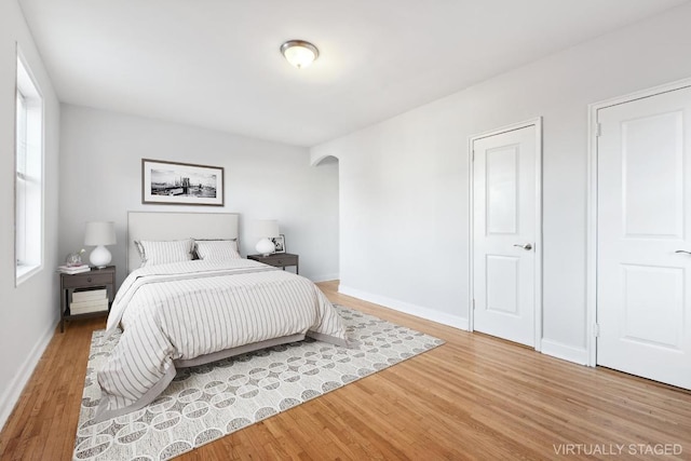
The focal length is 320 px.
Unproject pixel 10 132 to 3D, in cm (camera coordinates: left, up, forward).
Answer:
(210, 62, 200)

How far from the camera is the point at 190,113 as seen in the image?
13.7 ft

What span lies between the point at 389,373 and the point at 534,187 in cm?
206

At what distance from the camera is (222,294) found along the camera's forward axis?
8.36 ft

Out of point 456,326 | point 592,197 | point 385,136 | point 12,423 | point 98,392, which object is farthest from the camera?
point 385,136

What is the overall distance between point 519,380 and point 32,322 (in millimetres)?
3830

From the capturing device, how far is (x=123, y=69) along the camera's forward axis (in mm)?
2986

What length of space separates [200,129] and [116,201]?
1.53 meters

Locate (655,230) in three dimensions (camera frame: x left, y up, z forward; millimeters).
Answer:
(-2198, 0, 2256)

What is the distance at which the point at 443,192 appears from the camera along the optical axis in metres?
3.67

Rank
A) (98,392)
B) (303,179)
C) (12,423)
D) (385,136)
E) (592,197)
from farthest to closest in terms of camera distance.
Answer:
(303,179), (385,136), (592,197), (98,392), (12,423)

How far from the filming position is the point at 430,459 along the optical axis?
5.03ft

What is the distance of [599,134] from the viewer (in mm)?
2490

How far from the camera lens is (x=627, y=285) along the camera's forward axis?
2383 millimetres

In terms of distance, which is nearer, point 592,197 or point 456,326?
point 592,197

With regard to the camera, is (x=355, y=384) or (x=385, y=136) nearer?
(x=355, y=384)

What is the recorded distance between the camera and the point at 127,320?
2387mm

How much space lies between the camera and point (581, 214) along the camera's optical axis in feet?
8.53

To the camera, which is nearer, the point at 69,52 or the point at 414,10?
the point at 414,10

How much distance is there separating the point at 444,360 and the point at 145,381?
2188 mm

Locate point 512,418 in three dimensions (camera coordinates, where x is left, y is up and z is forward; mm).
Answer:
(-971, -1094, 1855)

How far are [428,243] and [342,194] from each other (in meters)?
1.83

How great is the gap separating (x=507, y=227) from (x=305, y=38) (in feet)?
8.12
